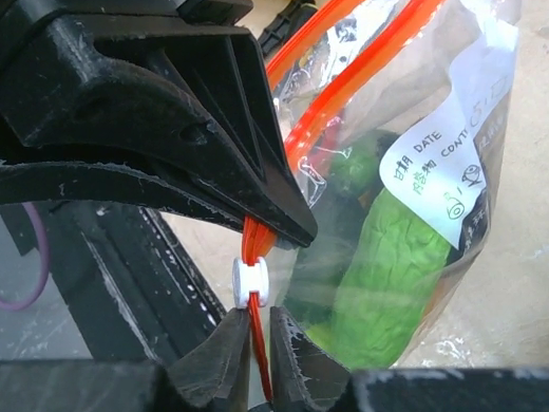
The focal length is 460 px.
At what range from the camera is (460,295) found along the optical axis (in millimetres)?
361

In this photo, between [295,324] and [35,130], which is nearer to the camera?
[35,130]

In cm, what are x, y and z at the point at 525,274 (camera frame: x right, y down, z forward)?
(19.3, 5.2, 35.5)

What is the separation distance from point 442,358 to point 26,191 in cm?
33.4

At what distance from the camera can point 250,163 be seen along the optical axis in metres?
0.145

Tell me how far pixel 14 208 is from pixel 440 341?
42.3 cm

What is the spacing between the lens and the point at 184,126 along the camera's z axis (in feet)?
0.356

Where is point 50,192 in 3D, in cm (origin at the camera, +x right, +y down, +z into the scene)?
(-5.4, -0.3, 10.9)

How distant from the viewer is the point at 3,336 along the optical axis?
1.422 ft

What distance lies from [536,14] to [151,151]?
1.382ft

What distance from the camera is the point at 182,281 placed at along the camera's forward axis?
16.18 inches

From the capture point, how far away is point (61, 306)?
427mm

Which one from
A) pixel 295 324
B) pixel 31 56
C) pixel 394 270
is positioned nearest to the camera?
pixel 31 56

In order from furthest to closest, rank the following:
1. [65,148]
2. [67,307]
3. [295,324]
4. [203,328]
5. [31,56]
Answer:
1. [67,307]
2. [203,328]
3. [295,324]
4. [65,148]
5. [31,56]

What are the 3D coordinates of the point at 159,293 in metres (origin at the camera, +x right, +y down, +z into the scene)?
(-0.104, 0.079, 0.412)

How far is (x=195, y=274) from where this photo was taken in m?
0.412

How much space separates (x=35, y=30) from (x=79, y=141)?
24 mm

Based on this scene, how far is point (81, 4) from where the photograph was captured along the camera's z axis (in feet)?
0.257

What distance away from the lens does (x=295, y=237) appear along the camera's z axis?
16.3 centimetres

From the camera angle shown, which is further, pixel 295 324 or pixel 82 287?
pixel 82 287

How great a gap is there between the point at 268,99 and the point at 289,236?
49mm

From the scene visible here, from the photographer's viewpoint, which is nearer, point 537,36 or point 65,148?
point 65,148

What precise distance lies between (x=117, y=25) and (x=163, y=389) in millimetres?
71
